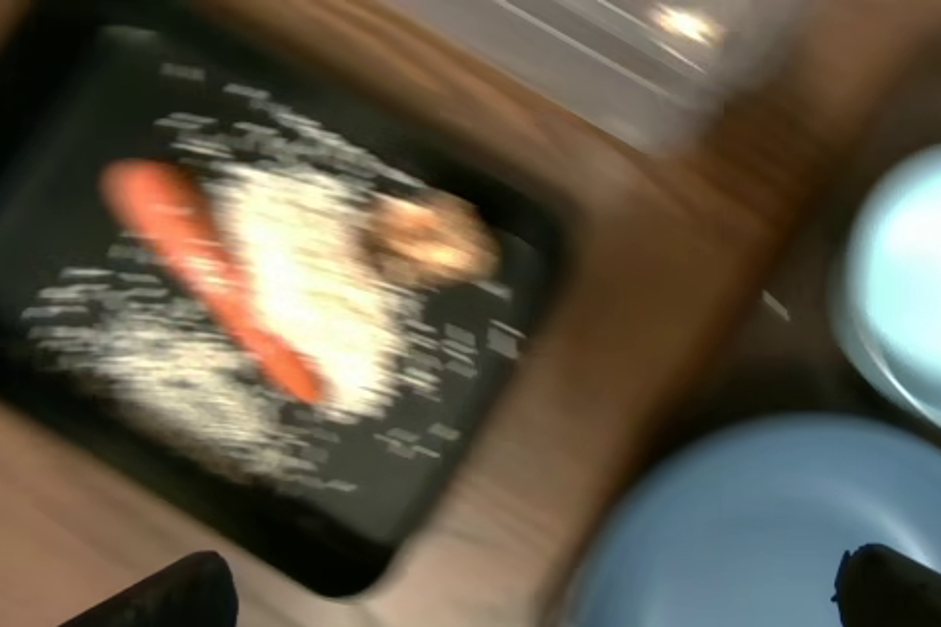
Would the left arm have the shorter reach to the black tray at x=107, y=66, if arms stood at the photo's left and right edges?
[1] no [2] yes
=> 2
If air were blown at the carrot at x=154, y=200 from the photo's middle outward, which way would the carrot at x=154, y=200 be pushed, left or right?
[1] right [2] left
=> 2
